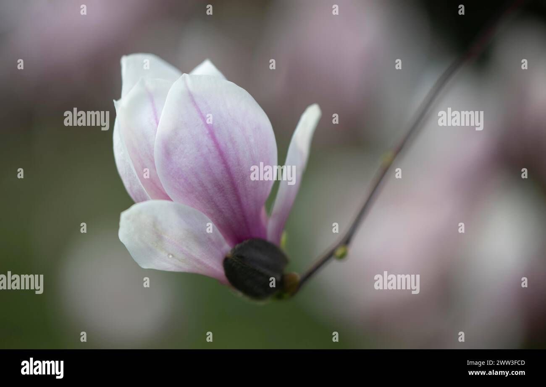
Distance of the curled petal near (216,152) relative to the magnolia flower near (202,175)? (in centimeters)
0.9 cm
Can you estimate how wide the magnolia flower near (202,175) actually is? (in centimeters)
7.6 cm
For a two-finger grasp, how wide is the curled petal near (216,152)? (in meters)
0.042 m
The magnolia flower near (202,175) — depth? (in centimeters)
26.7 cm
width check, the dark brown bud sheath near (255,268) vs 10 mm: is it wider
yes
